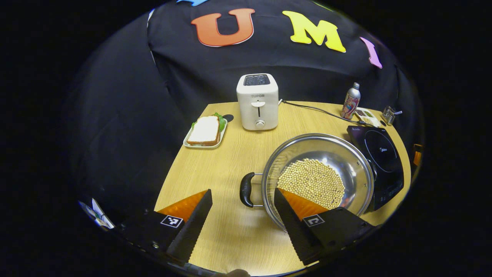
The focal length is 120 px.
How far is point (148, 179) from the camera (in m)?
0.528
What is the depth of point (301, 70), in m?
0.429
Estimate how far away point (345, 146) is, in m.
0.228
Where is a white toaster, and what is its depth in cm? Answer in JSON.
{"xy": [256, 89], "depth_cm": 30.8}
